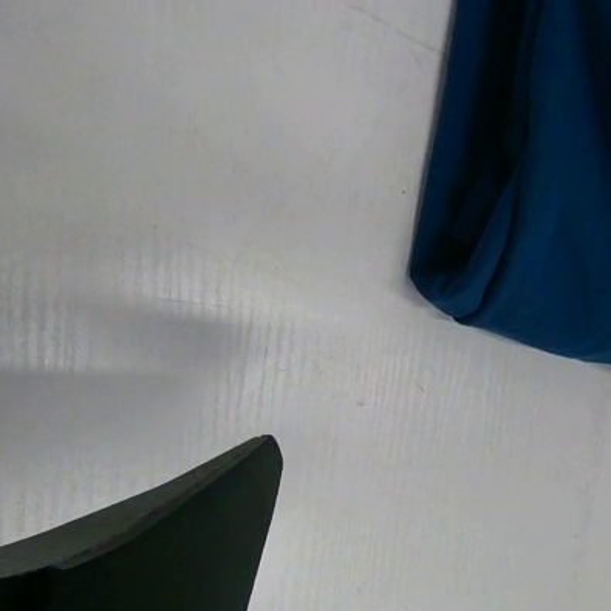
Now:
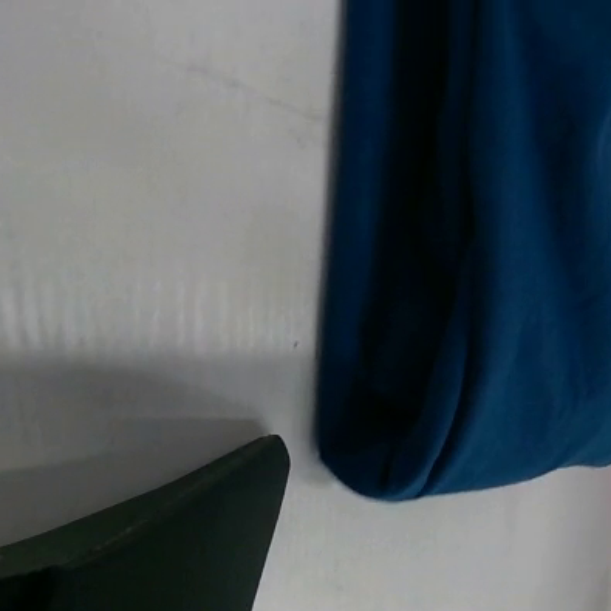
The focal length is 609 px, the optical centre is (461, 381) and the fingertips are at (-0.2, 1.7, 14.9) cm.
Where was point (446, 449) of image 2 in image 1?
[492, 280]
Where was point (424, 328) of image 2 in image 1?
[491, 199]
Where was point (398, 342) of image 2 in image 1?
[473, 208]
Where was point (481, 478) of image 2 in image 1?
[528, 325]
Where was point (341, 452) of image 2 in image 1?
[422, 275]
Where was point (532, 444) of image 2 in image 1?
[577, 312]
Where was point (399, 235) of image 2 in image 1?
[486, 139]
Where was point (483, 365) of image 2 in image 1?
[523, 222]
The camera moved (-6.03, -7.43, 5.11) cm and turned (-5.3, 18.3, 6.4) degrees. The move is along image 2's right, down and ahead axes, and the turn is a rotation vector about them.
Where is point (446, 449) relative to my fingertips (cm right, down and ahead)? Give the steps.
Same point in image 1: (492, 280)
Lens distortion: small
Corrected for the turn = (492, 280) rotated by (5.3, -18.3, -6.4) degrees = (276, 224)
Parallax in y = 224 - 449 = -225 px
Pixels from centre = 224 - 381 = -157 px
Depth = (focal length * move down - pixels from centre * move ahead) / parallax = (609 * (-7.43) - (-157) * 5.11) / (-225) = (-4524.87 - (-802.27)) / (-225) = -3722.6 / (-225) = 16.5 cm
Right of the camera = (x - centre x) * depth / focal length = (446 - 461) * 16.5 / 609 = -0.4 cm
Down from the camera = (y - centre y) * depth / focal length = (449 - 381) * 16.5 / 609 = 1.8 cm
Offset = (right, down, depth) - fingertips = (-0.4, 1.8, 16.5) - (-0.2, 1.7, 14.9) = (-0.2, 0.1, 1.6) cm
Would the fingertips close on that exact spot? maybe
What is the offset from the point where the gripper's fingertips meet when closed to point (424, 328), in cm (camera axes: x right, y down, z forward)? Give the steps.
Same point in image 1: (491, 199)
Lens distortion: small
Corrected for the turn = (491, 199) rotated by (5.3, -18.3, -6.4) degrees = (264, 135)
Parallax in y = 135 - 328 = -193 px
Pixels from centre = 135 - 381 = -246 px
Depth = (focal length * move down - pixels from centre * move ahead) / parallax = (609 * (-7.43) - (-246) * 5.11) / (-193) = (-4524.87 - (-1257.06)) / (-193) = -3267.81 / (-193) = 16.9 cm
Right of the camera = (x - centre x) * depth / focal length = (424 - 461) * 16.9 / 609 = -1.0 cm
Down from the camera = (y - centre y) * depth / focal length = (328 - 381) * 16.9 / 609 = -1.5 cm
Offset = (right, down, depth) - fingertips = (-1.0, -1.5, 16.9) - (-0.2, 1.7, 14.9) = (-0.8, -3.2, 2.0) cm
Would the fingertips close on that exact spot? no
